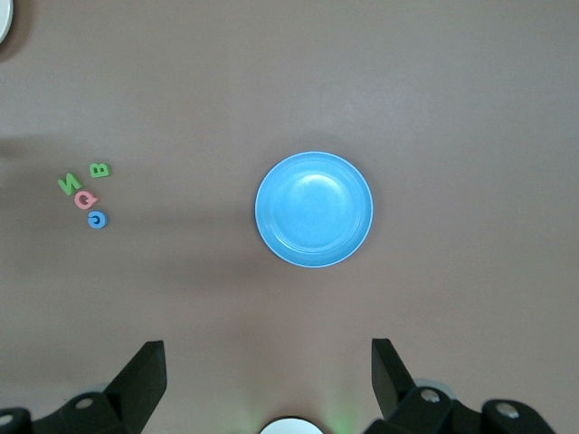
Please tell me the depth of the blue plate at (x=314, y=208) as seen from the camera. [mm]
607 millimeters
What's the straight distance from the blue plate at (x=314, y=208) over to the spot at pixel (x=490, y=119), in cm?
32.5 centimeters
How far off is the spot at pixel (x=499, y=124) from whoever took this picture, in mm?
573 millimeters
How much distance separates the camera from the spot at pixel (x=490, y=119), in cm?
57.2 centimeters
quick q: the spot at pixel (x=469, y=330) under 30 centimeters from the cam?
no
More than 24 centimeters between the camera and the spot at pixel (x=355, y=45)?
yes
